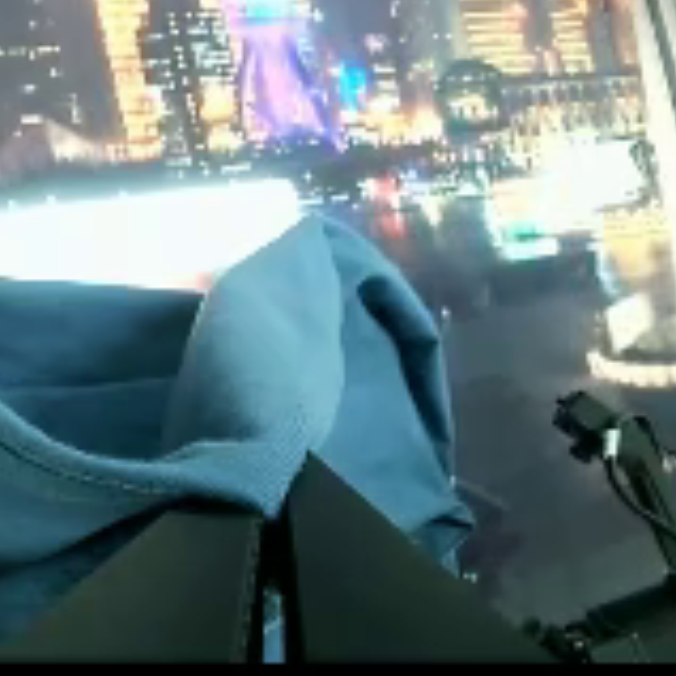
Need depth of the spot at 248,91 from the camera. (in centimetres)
approx. 56.4 cm
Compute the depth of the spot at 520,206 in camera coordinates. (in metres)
approx. 0.648 m
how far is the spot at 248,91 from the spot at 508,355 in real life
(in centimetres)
approx. 22.2 cm
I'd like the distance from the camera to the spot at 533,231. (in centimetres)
approx. 65.1 cm
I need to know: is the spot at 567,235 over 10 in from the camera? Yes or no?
yes
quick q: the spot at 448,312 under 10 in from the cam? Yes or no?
no
